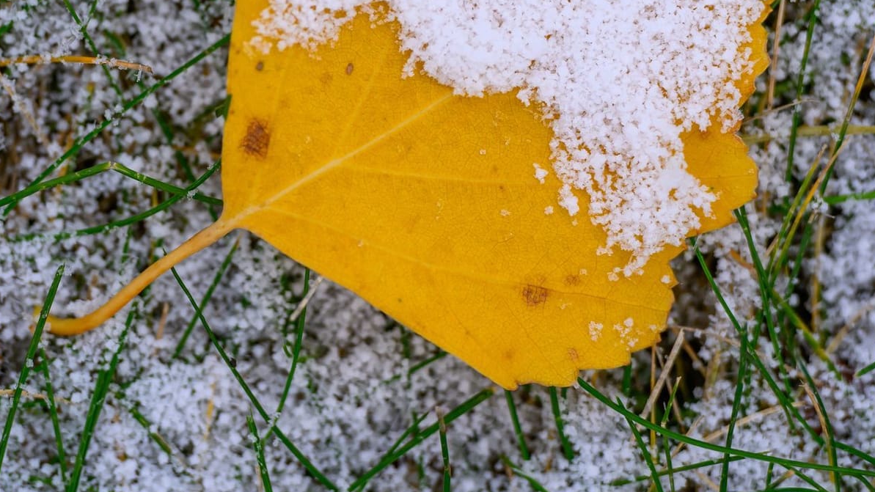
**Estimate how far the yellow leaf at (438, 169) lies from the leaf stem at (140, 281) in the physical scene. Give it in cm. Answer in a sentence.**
The actual distance between the leaf stem at (140, 281) and the yellow leaf at (438, 169) is close to 2.7 centimetres.

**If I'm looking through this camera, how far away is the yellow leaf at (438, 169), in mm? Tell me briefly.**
The yellow leaf at (438, 169) sits 99 millimetres from the camera.

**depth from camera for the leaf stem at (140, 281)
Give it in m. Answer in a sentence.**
Looking through the camera, the leaf stem at (140, 281) is about 0.101 metres away.

